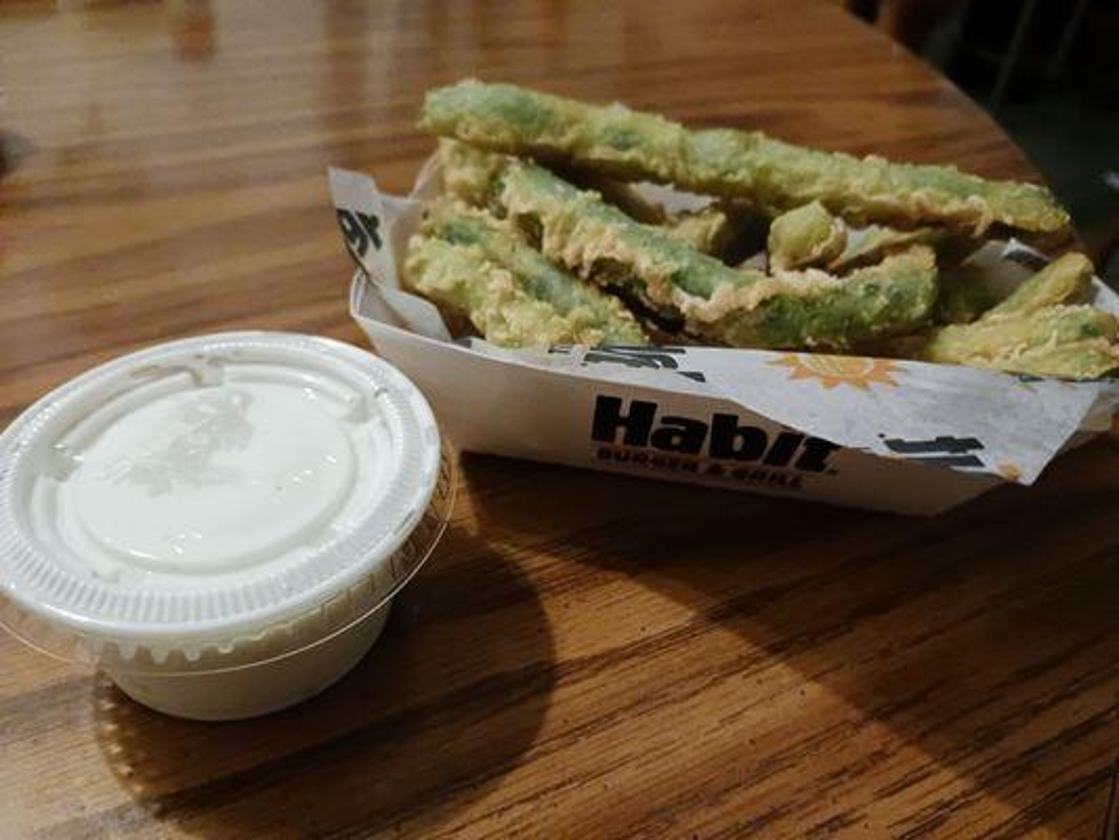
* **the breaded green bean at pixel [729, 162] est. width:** 0.5 inches
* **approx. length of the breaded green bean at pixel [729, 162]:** 4.9 inches
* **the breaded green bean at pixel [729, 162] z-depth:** 11.2 inches
